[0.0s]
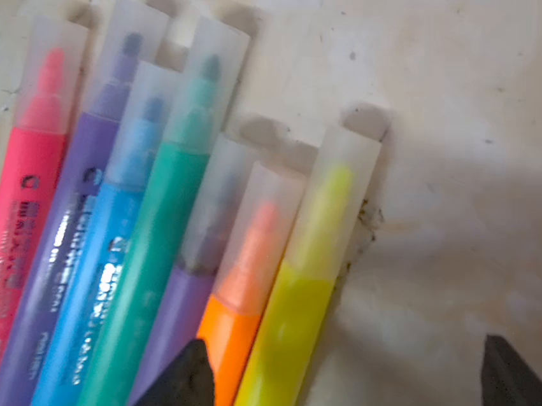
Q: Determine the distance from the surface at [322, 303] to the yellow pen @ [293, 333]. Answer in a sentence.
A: The segment joining the surface at [322, 303] and the yellow pen @ [293, 333] has a length of 1.0cm.
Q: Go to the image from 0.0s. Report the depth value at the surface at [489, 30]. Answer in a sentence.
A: The surface at [489, 30] is at a depth of 9.9cm.
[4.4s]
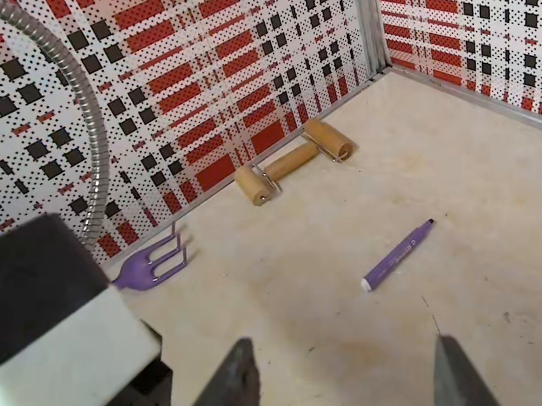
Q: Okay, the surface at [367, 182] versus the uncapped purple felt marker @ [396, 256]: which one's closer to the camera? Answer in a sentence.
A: Comparing the surface at [367, 182] and the uncapped purple felt marker @ [396, 256], the smaller distance from the camera belongs to the uncapped purple felt marker @ [396, 256].
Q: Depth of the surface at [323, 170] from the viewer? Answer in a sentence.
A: The surface at [323, 170] sits 67.7cm from the camera.
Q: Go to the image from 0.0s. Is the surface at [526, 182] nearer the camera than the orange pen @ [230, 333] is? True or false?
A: true
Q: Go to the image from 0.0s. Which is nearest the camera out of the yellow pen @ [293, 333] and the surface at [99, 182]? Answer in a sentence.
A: For the yellow pen @ [293, 333] versus the surface at [99, 182], closer to the camera is the yellow pen @ [293, 333].
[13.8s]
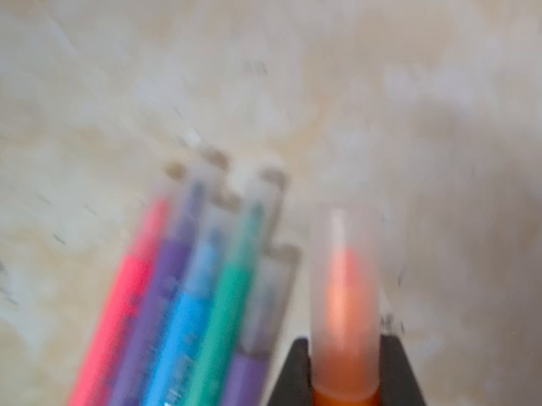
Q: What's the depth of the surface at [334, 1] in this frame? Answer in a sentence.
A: The scene depth at the surface at [334, 1] is 21.6cm.
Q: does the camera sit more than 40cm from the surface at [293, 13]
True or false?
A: false
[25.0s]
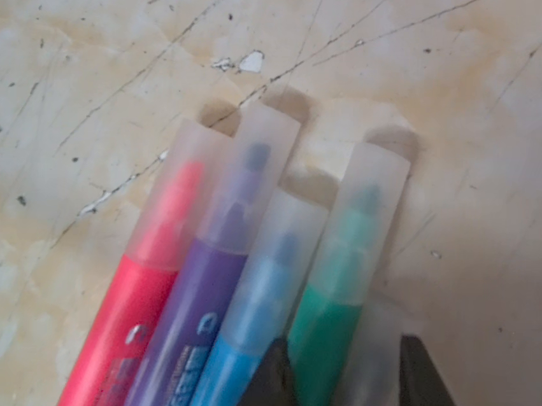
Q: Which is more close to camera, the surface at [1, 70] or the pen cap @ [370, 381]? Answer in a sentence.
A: Of the surface at [1, 70] and the pen cap @ [370, 381], nearest the camera position is the pen cap @ [370, 381].
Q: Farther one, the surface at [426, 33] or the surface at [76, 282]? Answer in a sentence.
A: In terms of distance to the camera, between the surface at [426, 33] and the surface at [76, 282] the larger belongs to the surface at [76, 282].
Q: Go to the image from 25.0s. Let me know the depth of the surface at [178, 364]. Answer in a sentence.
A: The distance between the lens and the surface at [178, 364] is 12.0cm.
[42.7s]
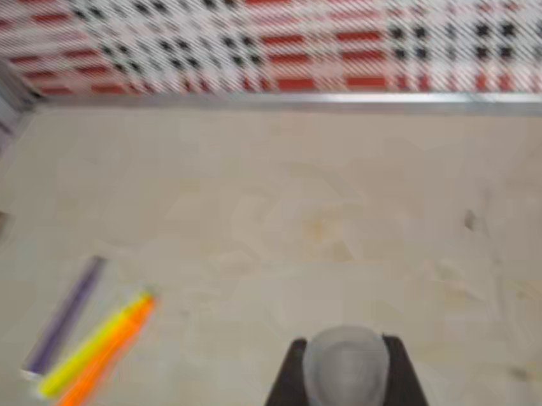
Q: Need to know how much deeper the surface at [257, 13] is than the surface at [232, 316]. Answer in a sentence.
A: The surface at [257, 13] is farther from the camera than the surface at [232, 316] by 8.9cm.
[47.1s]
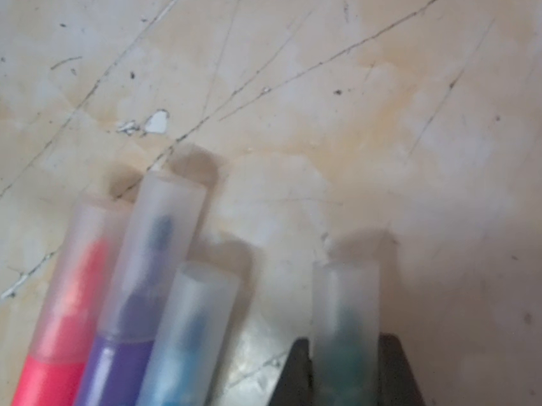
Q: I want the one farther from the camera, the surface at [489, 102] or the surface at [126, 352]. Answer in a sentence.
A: In this photo, of the surface at [489, 102] and the surface at [126, 352], the more distant one is the surface at [126, 352].
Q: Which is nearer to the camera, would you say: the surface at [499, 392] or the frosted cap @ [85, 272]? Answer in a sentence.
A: Between the frosted cap @ [85, 272] and the surface at [499, 392], the nearer to the camera turns out to be the surface at [499, 392].
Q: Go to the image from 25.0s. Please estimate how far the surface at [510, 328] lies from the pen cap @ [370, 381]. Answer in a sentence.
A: The surface at [510, 328] and the pen cap @ [370, 381] sit about 3.7cm from each other.
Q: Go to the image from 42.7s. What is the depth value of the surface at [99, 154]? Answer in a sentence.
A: The camera sees the surface at [99, 154] at a depth of 69.2cm.
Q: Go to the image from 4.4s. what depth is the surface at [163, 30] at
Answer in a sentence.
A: The surface at [163, 30] is at a depth of 63.8cm.
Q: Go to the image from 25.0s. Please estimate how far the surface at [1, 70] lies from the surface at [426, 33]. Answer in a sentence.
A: The actual distance between the surface at [1, 70] and the surface at [426, 33] is close to 13.4cm.
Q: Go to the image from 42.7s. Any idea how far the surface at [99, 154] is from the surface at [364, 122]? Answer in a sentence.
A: The surface at [364, 122] lies at a distance from the surface at [99, 154] of about 40.1cm.
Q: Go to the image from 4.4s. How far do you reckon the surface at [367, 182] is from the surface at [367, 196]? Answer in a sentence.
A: Measured point to point, the surface at [367, 182] and the surface at [367, 196] are 2.6cm apart.
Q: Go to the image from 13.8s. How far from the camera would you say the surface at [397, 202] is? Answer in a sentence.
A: In camera coordinates, the surface at [397, 202] has a depth of 19.1cm.
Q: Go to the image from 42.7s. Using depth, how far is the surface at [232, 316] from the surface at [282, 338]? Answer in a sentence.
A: The distance of the surface at [232, 316] from the surface at [282, 338] is about 6.0cm.
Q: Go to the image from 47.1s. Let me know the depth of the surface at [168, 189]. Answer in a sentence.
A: The distance from the camera to the surface at [168, 189] is 11.4cm.
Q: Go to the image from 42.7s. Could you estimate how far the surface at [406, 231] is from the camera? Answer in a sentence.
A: The distance between the lens and the surface at [406, 231] is 45.7cm.
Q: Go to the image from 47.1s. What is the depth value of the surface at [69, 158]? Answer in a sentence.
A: The camera sees the surface at [69, 158] at a depth of 13.4cm.
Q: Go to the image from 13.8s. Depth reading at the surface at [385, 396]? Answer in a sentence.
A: The surface at [385, 396] has a depth from the camera of 8.0cm.
